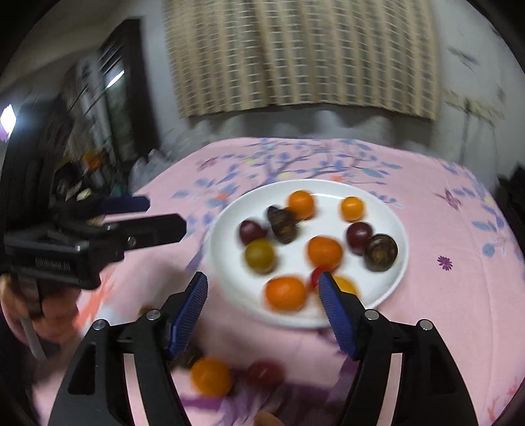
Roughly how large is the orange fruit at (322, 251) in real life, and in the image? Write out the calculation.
Actual span ≈ 3.9 cm
Edge pixels: (306, 248), (342, 256)
Span in pixels = √((342 - 306)² + (256 - 248)²) = 37 px
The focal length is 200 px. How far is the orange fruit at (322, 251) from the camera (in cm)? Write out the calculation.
Distance = focal length · actual span / span in pixels = 200 · 3.9 / 37 = 21.1 cm
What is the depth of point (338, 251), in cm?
20.0
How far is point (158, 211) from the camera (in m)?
0.380
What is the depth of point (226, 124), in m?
1.113
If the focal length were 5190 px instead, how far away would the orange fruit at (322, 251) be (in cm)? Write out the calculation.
Distance = focal length · actual span / span in pixels = 5190 · 3.9 / 37 = 547.1 cm
